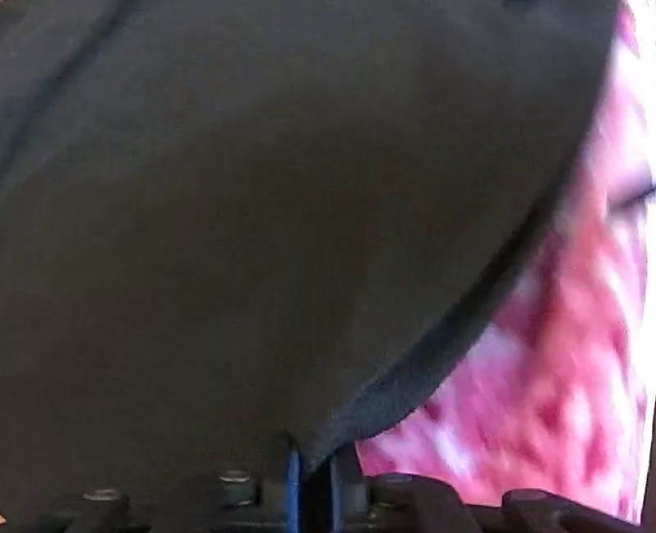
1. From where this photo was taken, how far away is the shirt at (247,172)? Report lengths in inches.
9.7 inches
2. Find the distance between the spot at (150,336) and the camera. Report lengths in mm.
220 millimeters
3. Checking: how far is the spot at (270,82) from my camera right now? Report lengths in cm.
26.9 centimeters
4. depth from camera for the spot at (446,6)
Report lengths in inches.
10.3 inches
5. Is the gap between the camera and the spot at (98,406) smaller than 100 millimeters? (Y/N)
N
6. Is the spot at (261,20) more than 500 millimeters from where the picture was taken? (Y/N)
N
